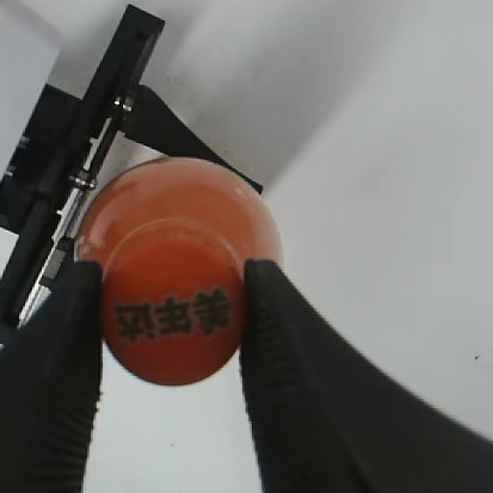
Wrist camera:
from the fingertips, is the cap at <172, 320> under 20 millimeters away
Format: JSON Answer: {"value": true}
